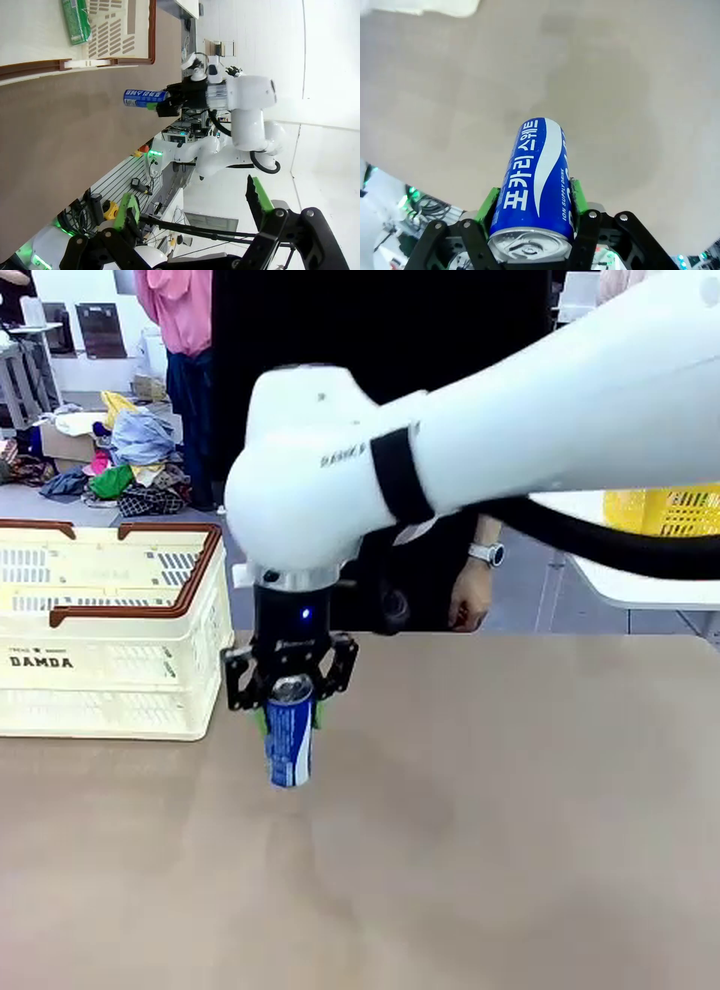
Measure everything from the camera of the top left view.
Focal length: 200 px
| the blue can near <143, 97> breadth | 5 centimeters |
| the green can near <75, 19> depth (from camera) | 35 centimeters |
| 3D dist the blue can near <143, 97> to the green can near <75, 19> | 28 centimeters |
